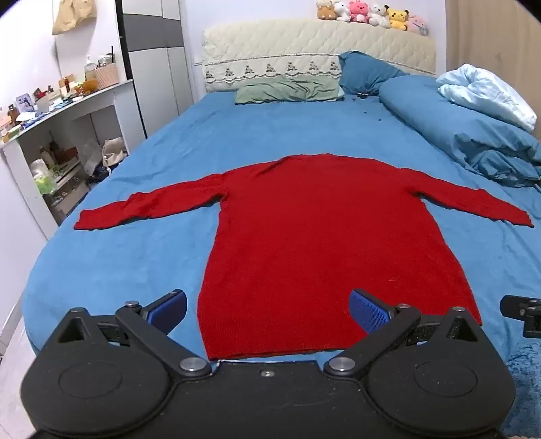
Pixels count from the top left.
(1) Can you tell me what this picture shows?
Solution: A red long-sleeved top is spread out flat on a blue-covered bed, with a pair of black gripper jaws in the foreground.
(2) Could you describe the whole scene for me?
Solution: This is a bedroom with a large bed covered in blue bedding, where a red long-sleeved garment lies flat with its sleeves stretched out. Pillows and bunched-up bedding sit near the cream padded headboard, with a row of plush toys above it. A cluttered white table stands on the left, and black gripper parts reach in from the bottom of the view.
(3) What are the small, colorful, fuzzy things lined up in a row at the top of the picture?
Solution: Stuffed animal toys
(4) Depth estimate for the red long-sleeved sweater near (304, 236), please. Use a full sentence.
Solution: The distance between the camera and the red long-sleeved sweater near (304, 236) comes out to 41.4 cm.
